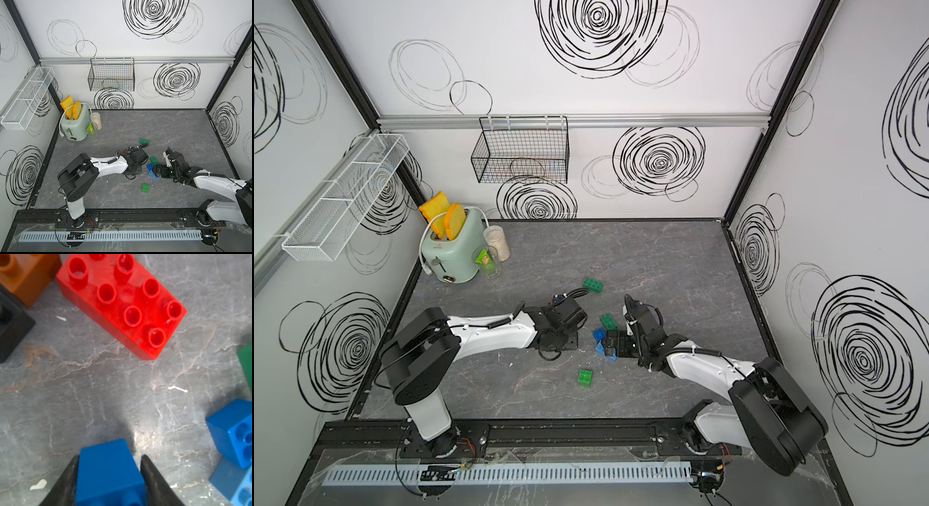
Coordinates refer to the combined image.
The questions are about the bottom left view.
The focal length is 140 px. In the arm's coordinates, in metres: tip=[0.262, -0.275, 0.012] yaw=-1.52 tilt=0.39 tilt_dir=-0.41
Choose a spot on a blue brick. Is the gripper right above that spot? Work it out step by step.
Blue brick: pixel (107, 478)
Going straight down, the gripper lands at: (107, 454)
Offset right in the image ≈ -0.006 m
Offset up in the image ≈ 0.009 m, ignoring height (the point only appears below the landing spot because of the viewpoint)
Image right, in the arm's axes = (cos(yaw), sin(yaw)) = (cos(-1.52), sin(-1.52)) = (0.051, -0.999)
Image up, in the arm's axes = (-sin(yaw), cos(yaw)) = (0.999, 0.051)
Move = offset right · image right + offset up · image up = -0.006 · (0.051, -0.999) + 0.009 · (0.999, 0.051) = (0.009, 0.006) m
Target = tip + move = (0.262, -0.275) + (0.009, 0.006) = (0.271, -0.269) m
Distance to move = √(0.009² + 0.006²) = 0.011 m
Lined up (within 0.02 m)? 0.011 < 0.02, so yes
